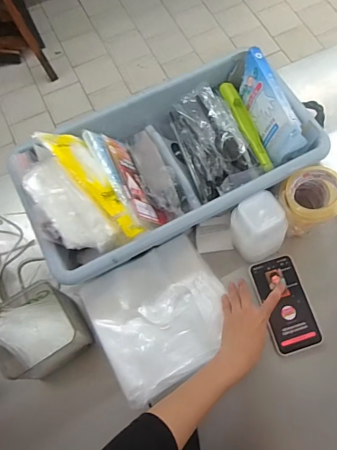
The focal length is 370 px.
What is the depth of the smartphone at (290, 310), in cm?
62.2
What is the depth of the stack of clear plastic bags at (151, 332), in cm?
59.7
